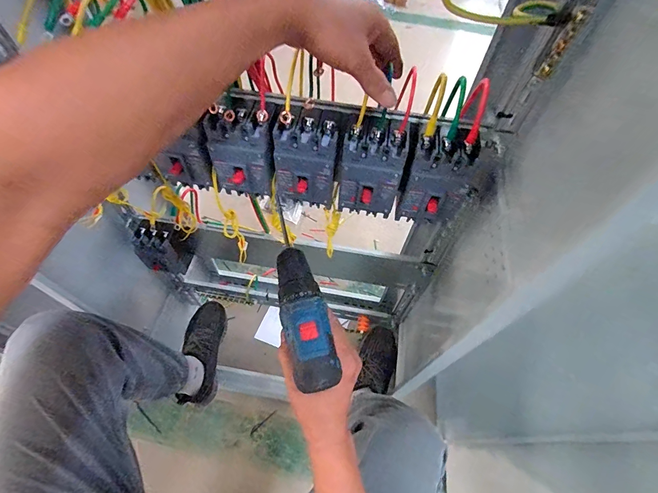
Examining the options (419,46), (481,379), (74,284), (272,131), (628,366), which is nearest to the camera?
(272,131)

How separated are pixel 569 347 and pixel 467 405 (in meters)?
0.338

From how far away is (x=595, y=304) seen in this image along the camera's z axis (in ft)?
2.504

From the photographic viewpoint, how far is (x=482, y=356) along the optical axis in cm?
99.2

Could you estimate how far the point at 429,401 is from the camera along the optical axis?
1.090 meters

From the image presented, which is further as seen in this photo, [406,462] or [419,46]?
[419,46]

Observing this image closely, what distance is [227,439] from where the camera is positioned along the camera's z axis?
1.069 m

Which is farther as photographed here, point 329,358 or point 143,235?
point 143,235

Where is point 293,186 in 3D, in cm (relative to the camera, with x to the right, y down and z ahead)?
(-4.7, -8.0, 45.2)

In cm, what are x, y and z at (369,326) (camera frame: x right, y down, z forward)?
(11.4, 22.7, 96.4)

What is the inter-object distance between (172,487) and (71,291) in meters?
0.706

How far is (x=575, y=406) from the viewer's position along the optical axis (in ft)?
2.311

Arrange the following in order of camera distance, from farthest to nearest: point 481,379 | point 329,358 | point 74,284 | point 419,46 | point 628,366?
point 419,46
point 481,379
point 74,284
point 628,366
point 329,358

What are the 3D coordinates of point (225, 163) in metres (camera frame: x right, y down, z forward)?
(-0.133, -0.107, 0.439)

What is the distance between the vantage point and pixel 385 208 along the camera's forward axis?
472 mm

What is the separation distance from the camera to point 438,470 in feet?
1.372

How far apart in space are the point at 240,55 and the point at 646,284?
853 millimetres

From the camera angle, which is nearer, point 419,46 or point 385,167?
point 385,167

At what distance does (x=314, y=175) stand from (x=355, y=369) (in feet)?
0.767

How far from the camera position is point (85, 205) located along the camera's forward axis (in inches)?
8.62

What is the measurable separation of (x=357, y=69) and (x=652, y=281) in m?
0.745

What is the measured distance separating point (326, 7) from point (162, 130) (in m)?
0.171

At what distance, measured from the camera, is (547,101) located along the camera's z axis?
0.855 m
